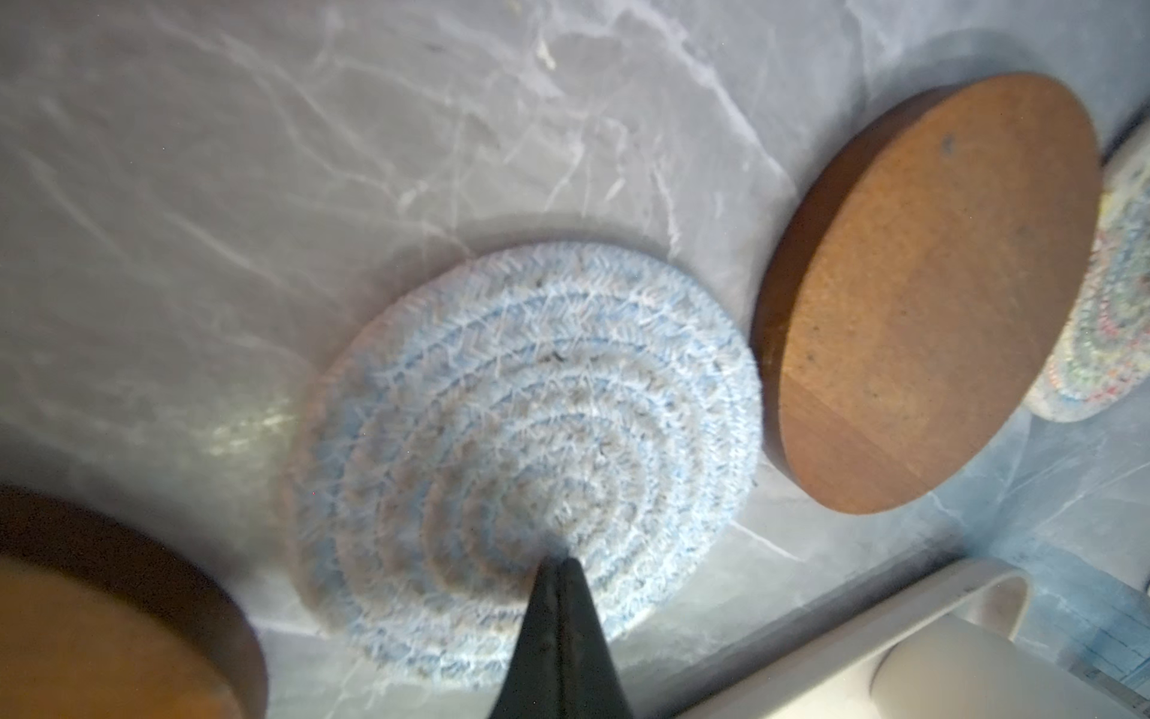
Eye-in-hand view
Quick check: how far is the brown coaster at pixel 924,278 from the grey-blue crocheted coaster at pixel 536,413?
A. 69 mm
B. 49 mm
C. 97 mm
C. 97 mm
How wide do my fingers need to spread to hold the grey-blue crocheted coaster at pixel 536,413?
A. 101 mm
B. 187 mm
A. 101 mm
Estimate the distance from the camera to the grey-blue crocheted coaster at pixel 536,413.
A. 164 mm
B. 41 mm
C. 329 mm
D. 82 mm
D. 82 mm
